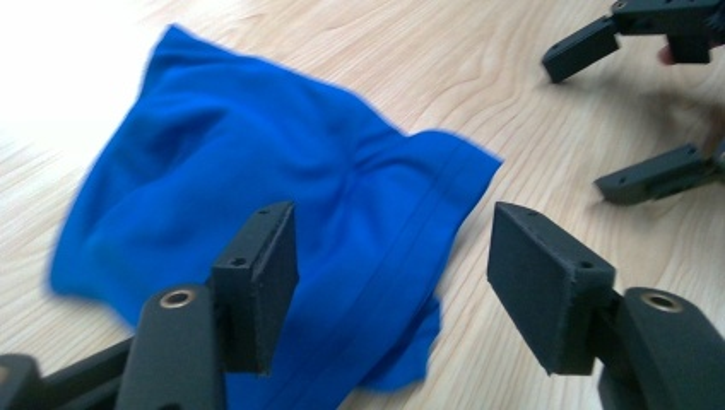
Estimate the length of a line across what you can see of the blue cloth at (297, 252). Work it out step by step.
Real span ≈ 16.7 cm
Edge pixels: (93, 168), (438, 310)
Apparent span = sqrt((438 - 93)^2 + (310 - 168)^2) = 373 px
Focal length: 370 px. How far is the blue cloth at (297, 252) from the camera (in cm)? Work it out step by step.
Depth = focal length * real span / apparent span = 370 * 16.7 / 373 = 16.6 cm
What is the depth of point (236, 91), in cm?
17.5
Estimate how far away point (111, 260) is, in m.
0.14
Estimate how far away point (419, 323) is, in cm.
14.1
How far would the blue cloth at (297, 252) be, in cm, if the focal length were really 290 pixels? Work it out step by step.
Depth = focal length * real span / apparent span = 290 * 16.7 / 373 = 13.0 cm
